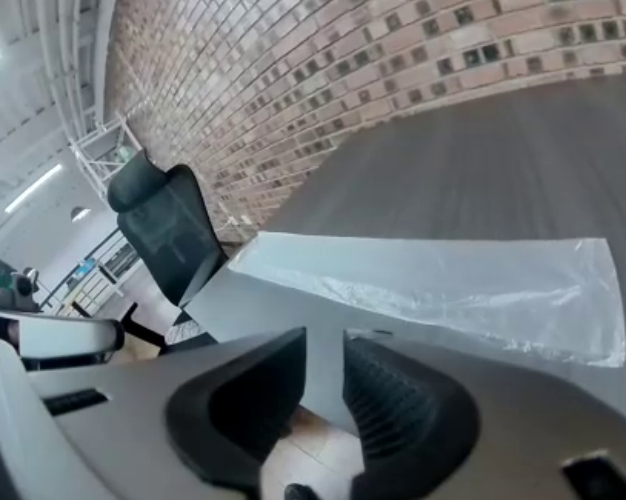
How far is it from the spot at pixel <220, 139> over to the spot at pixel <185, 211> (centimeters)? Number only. 68.8
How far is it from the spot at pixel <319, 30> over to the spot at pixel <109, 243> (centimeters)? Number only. 524.0
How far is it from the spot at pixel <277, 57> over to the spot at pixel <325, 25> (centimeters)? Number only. 25.1
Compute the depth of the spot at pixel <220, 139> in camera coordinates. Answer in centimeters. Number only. 129.6
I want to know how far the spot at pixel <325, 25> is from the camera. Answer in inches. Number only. 21.5
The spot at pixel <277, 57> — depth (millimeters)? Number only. 718
